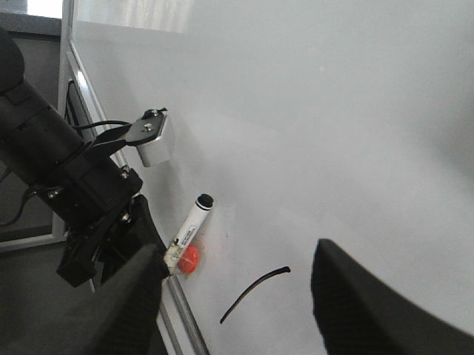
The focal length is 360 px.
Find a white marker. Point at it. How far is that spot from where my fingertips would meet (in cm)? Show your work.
Where the fingertips would meet: pixel (242, 268), depth ≈ 11.7 cm
White marker: pixel (198, 214), depth ≈ 34.1 cm
Ahead = object depth - fingertip depth = 34.1 - 11.7 = 22.4 cm
Right of the fingertips ≈ -4.0 cm
Down from the fingertips ≈ 1.0 cm
Straight-line distance = √(ahead² + right² + down²) = √(22.4² + (-4.0)² + 1.0²) = 22.8 cm
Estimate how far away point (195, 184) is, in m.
0.362
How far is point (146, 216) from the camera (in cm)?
33.1
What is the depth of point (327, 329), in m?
0.100
